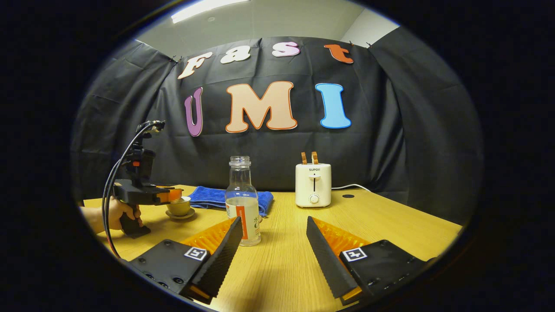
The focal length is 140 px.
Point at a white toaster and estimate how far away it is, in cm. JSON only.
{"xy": [313, 173], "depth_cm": 44.5}
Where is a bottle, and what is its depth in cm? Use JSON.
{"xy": [241, 195], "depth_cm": 22.8}
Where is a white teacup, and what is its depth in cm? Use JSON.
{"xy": [178, 206], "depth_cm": 28.8}
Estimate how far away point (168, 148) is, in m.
0.750
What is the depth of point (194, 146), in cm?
72.6
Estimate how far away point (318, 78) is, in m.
0.655
